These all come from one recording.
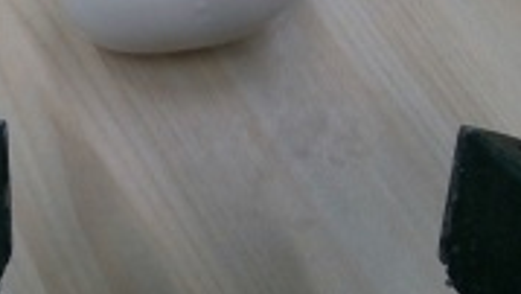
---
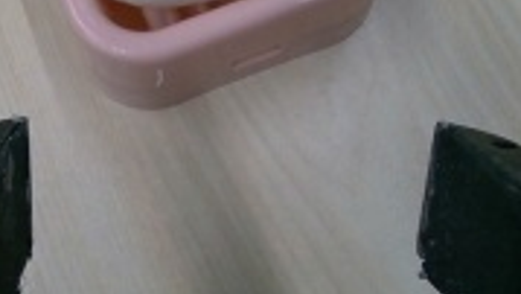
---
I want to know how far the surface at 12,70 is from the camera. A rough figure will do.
7 inches
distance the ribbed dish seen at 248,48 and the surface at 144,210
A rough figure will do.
2 inches
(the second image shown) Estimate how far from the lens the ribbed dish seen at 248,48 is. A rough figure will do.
6 inches
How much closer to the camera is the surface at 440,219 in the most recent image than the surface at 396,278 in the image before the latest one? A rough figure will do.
2 inches
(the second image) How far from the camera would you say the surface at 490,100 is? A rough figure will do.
7 inches
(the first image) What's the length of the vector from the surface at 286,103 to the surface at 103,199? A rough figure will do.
2 inches
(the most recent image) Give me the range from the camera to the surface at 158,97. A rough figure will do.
7 inches
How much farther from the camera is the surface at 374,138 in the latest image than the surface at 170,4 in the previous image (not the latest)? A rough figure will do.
2 inches
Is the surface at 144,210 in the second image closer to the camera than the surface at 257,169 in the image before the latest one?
no
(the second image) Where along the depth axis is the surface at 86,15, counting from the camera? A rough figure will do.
6 inches
